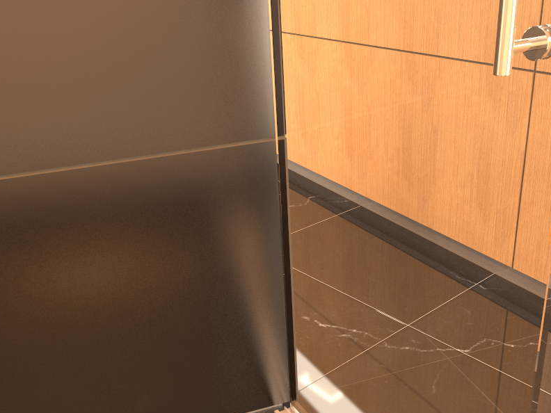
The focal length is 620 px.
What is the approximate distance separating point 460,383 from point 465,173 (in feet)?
1.40

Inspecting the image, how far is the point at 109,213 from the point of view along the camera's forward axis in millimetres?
1580

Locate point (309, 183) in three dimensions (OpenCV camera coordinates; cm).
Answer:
(9, -6, 154)

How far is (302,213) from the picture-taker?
5.27ft

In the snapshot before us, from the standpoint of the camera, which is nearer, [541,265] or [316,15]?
[541,265]

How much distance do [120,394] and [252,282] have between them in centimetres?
50

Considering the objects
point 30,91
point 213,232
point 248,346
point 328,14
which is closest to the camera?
point 328,14

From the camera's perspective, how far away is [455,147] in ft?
3.48

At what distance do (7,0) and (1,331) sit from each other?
82cm

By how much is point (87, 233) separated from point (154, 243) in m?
0.17

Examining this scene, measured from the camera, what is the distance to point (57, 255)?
1574 mm

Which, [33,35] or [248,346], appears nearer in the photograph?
[33,35]

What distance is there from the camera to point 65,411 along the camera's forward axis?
174 cm

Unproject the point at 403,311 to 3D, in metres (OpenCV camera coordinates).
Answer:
(0.27, 0.22, 1.30)

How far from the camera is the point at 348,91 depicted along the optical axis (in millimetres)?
1302

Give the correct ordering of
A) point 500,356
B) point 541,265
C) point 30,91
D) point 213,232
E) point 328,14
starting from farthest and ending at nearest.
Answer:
point 213,232 > point 30,91 > point 328,14 > point 500,356 > point 541,265

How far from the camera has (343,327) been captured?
5.09ft

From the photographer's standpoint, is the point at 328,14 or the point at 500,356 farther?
the point at 328,14

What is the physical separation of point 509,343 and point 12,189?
115 cm

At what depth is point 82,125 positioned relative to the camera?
58.4 inches

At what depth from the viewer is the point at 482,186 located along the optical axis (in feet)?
3.37

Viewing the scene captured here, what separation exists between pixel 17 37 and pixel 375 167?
836mm

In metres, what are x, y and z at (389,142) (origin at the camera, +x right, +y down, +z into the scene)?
(0.22, -0.13, 1.22)
